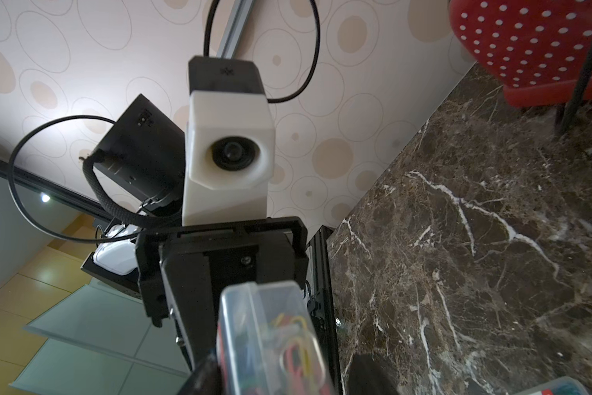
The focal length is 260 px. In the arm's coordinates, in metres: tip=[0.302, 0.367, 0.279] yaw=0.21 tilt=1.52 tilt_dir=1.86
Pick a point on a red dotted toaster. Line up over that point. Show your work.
Red dotted toaster: pixel (527, 29)
Going straight down, the gripper lands: below the image
Gap right in the image ~ 0.212 m
Gap up in the image ~ 0.252 m
Image right, in the arm's axes = (cos(yaw), sin(yaw)) = (cos(0.21), sin(0.21)) = (0.978, 0.208)
Image up, in the arm's axes = (-sin(yaw), cos(yaw)) = (-0.208, 0.978)
Move = gap right * image right + gap up * image up = 0.212 * (0.978, 0.208) + 0.252 * (-0.208, 0.978) = (0.155, 0.291) m
Target = tip + move = (0.302, 0.367) + (0.155, 0.291) = (0.457, 0.658) m
Length of the move = sqrt(0.155**2 + 0.291**2) = 0.330 m
Lined up already (within 0.02 m)? 0.330 >= 0.02, so no
